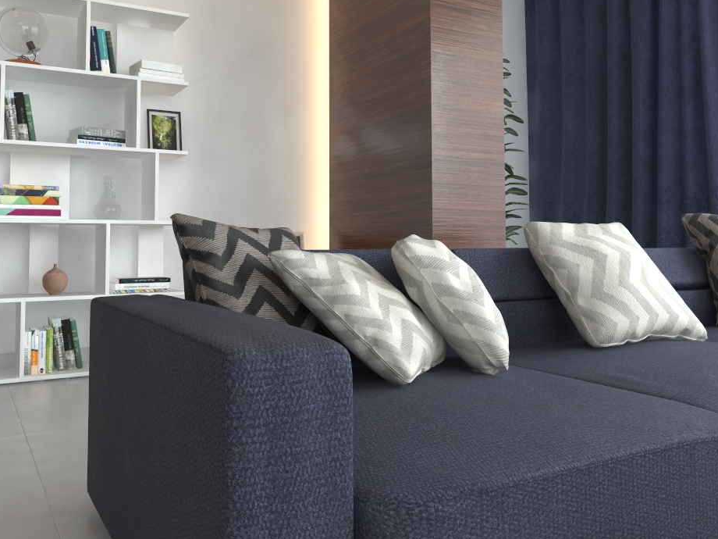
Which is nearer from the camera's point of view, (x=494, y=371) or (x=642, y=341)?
(x=494, y=371)

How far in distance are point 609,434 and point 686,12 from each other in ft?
11.3

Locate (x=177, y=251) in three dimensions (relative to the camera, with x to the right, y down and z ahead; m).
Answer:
(-1.00, -0.10, 3.81)

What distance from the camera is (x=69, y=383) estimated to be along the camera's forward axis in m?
3.17

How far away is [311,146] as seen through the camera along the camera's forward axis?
4192 mm

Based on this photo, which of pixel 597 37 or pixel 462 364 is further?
pixel 597 37

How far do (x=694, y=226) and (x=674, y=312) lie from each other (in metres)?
0.78

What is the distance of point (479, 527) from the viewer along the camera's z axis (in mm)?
965

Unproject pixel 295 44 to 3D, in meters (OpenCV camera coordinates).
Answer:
(-0.39, -1.37, 4.12)

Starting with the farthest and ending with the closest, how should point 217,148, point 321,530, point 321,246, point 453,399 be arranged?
1. point 321,246
2. point 217,148
3. point 453,399
4. point 321,530

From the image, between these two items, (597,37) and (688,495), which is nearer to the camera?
(688,495)

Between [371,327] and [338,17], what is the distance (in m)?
2.98

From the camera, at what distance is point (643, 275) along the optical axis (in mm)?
2139

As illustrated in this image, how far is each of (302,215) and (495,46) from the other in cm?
152

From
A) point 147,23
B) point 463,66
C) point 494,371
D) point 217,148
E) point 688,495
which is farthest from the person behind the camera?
point 217,148

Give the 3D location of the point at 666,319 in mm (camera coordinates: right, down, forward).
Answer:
(932, 151, 2110)

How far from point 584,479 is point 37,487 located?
4.67 ft

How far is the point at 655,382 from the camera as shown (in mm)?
1606

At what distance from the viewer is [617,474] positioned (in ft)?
3.61

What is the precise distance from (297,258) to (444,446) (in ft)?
1.95

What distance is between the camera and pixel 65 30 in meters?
3.46

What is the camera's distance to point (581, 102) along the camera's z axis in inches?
178

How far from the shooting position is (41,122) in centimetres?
343
